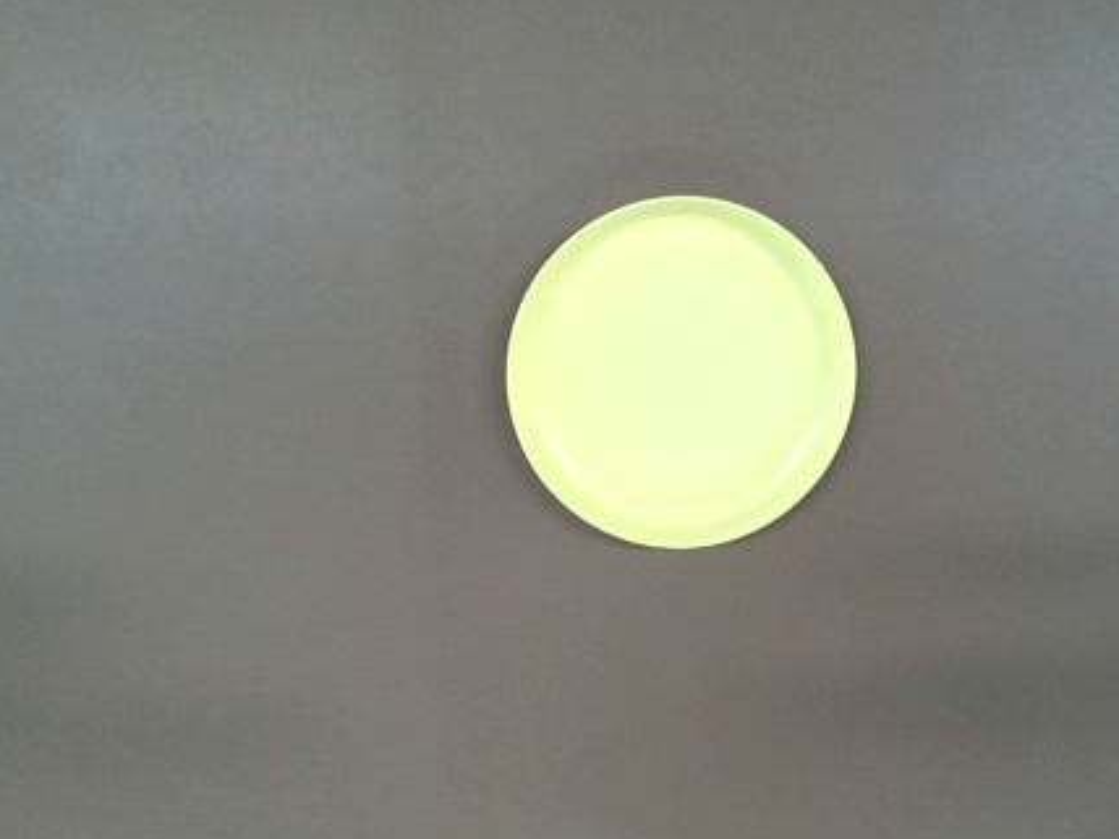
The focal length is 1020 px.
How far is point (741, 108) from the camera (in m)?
0.520
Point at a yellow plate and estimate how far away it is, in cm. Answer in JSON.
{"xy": [683, 335], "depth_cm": 53.8}
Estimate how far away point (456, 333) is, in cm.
54.6
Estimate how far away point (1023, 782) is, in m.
0.595
